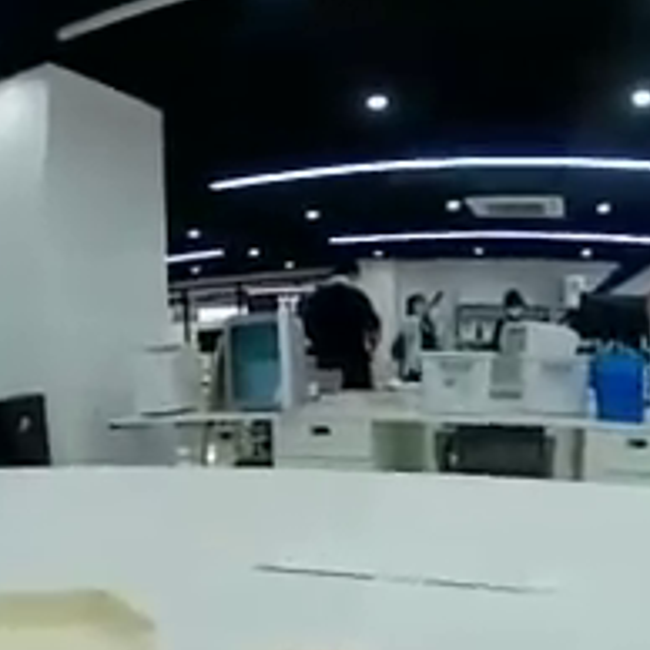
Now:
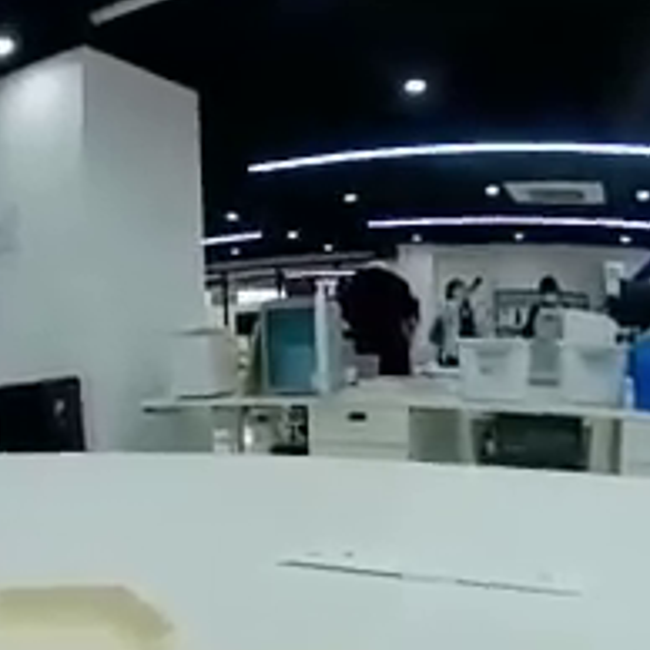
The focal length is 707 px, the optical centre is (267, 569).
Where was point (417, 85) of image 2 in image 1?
[379, 101]
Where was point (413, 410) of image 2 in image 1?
[376, 423]
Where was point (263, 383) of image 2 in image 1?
[226, 399]
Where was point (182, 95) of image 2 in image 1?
[146, 113]
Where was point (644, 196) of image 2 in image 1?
[605, 208]
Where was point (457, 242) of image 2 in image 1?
[418, 257]
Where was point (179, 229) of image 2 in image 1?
[142, 247]
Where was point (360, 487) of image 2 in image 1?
[328, 496]
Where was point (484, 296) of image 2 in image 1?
[445, 310]
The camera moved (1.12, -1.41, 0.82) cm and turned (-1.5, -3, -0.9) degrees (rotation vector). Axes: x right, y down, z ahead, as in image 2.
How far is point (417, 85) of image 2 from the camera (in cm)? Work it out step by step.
Match in image 1: (379, 101)
Lens distortion: too large to triangulate
Estimated depth ≈ 354.9 cm
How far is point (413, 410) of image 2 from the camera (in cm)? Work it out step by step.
Match in image 1: (376, 423)
Lens distortion: small
With the camera's turn undone = (376, 423) rotated by (1.5, 3, 0.9) degrees = (417, 404)
Shift in y = 404 − 410 = -6 px, too small to triangulate
Estimated depth ≈ 253.6 cm
